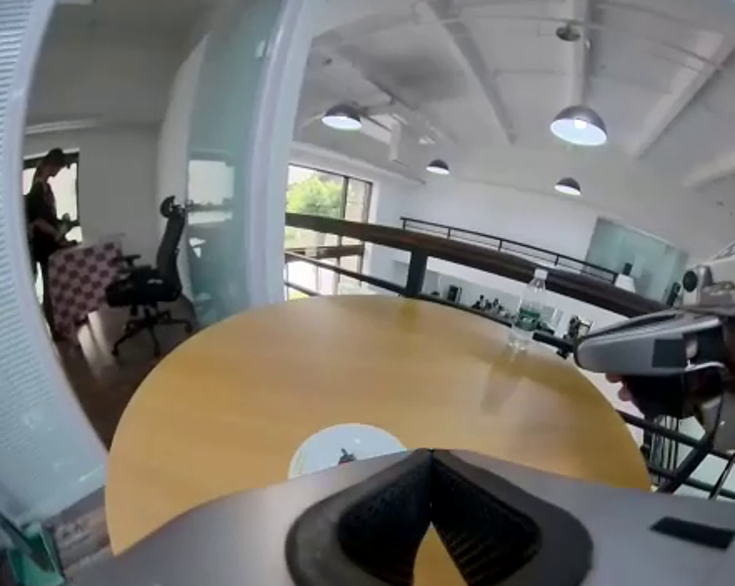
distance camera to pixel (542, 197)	481 cm
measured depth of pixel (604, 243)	426 cm
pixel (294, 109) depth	107 cm
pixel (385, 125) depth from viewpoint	387 cm
